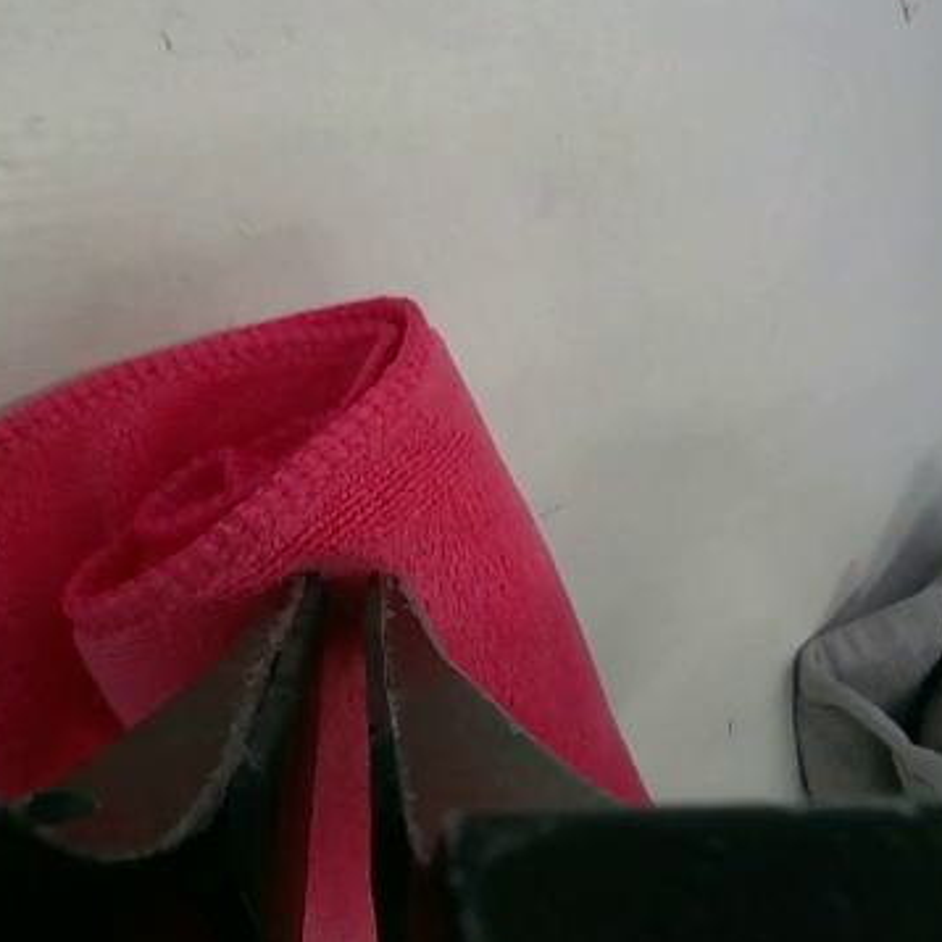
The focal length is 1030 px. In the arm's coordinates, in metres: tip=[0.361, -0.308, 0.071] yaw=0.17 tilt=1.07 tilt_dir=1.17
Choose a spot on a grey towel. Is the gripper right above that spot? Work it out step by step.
Grey towel: pixel (927, 695)
Where the gripper would land: (347, 585)
Offset right in the image ~ 0.352 m
Offset up in the image ~ -0.093 m
Image right, in the arm's axes = (cos(yaw), sin(yaw)) = (cos(0.17), sin(0.17)) = (0.986, 0.169)
Image up, in the arm's axes = (-sin(yaw), cos(yaw)) = (-0.169, 0.986)
Move = offset right * image right + offset up * image up = 0.352 * (0.986, 0.169) + (-0.093) * (-0.169, 0.986) = (0.363, -0.032) m
Goal = tip + move = (0.361, -0.308) + (0.363, -0.032) = (0.724, -0.340) m
Length of the move = sqrt(0.363**2 + (-0.032)**2) = 0.364 m
Lined up (within 0.02 m)? 0.364 >= 0.02, so no
